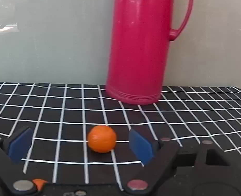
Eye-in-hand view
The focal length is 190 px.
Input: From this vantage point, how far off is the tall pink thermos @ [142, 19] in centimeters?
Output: Approx. 35.0 centimetres
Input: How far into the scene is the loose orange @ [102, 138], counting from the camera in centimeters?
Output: Approx. 25.3 centimetres
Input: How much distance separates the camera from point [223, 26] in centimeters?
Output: Approx. 51.6 centimetres
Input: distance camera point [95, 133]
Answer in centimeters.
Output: Approx. 25.6 centimetres
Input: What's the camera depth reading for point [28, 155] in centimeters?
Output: Approx. 23.2 centimetres
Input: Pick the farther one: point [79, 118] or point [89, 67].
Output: Point [89, 67]
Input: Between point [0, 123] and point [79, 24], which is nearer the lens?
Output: Point [0, 123]
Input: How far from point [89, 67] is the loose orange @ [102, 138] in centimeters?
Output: Approx. 27.1 centimetres
